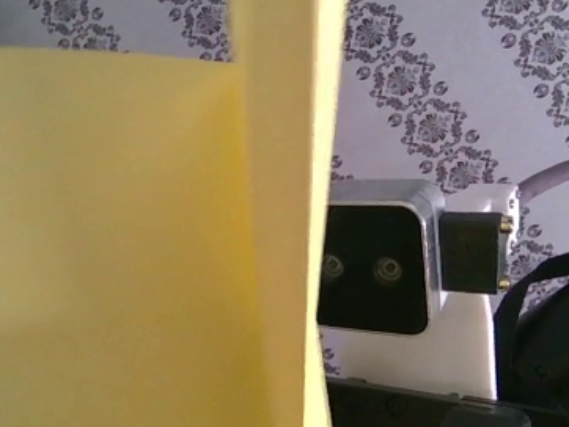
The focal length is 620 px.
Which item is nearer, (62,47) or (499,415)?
(499,415)

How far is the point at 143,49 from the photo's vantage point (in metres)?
0.728

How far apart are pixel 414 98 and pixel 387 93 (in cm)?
2.8

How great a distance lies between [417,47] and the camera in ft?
2.136

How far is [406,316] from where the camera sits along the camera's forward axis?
0.182m

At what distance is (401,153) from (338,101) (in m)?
0.088

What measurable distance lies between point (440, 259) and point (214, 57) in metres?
0.574

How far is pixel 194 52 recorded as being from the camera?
0.713 meters

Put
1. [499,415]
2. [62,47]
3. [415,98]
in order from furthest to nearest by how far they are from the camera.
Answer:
1. [62,47]
2. [415,98]
3. [499,415]

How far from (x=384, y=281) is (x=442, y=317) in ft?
0.072

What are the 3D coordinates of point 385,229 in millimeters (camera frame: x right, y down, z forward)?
(29, 5, 176)

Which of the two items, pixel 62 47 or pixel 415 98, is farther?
pixel 62 47

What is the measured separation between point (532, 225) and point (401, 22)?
251 millimetres

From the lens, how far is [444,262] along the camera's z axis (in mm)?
178

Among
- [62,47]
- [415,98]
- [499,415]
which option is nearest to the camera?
[499,415]

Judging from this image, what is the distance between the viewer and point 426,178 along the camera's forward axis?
66.3cm

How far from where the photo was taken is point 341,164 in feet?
2.242

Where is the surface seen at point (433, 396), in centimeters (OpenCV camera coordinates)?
(4.4, 5.4, 17.9)

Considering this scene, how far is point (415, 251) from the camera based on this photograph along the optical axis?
0.174 meters

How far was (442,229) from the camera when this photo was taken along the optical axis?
6.91 inches

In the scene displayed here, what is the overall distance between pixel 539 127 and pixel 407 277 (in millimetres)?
516

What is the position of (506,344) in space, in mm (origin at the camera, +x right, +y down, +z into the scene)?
(88, 52, 240)
